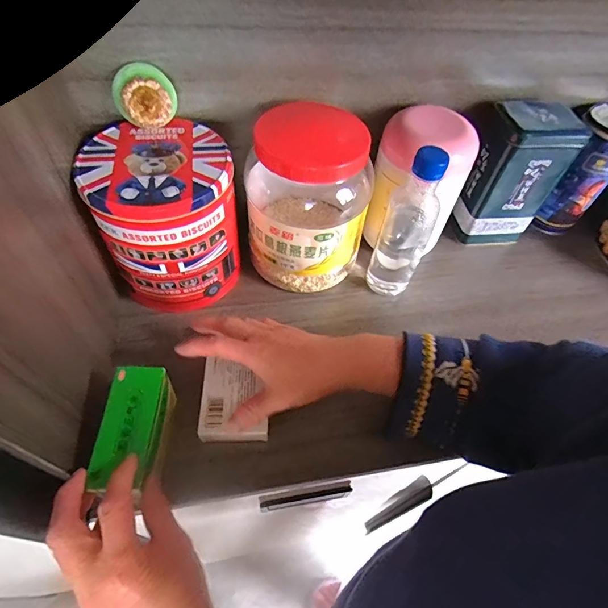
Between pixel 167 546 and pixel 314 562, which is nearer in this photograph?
pixel 167 546

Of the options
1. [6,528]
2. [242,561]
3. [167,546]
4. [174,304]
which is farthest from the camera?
[242,561]

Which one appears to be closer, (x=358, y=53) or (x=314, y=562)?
(x=358, y=53)

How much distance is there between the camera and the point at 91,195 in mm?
359

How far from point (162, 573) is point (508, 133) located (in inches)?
20.77

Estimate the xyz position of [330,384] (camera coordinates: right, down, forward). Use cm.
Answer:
(2.4, 7.3, 35.9)

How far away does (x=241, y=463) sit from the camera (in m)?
0.393

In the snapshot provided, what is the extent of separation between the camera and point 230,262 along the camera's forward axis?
0.475 m

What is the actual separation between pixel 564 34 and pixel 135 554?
25.47 inches

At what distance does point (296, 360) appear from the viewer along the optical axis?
363 millimetres

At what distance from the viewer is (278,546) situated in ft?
3.670

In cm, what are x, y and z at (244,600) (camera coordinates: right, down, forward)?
(-15.7, 78.2, 104.7)

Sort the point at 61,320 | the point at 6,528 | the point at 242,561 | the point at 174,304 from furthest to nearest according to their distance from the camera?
the point at 242,561 → the point at 174,304 → the point at 61,320 → the point at 6,528

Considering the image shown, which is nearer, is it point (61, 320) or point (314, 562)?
point (61, 320)

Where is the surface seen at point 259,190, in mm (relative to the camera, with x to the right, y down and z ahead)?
(-47, -118, 414)

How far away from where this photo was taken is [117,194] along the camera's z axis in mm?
358

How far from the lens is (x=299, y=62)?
417 millimetres

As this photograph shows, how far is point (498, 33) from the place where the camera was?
426 mm

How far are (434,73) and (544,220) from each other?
29.6cm

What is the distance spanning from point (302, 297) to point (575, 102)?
447mm

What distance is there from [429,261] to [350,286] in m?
0.126

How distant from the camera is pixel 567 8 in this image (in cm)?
42.3

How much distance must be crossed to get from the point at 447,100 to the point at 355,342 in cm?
32.6
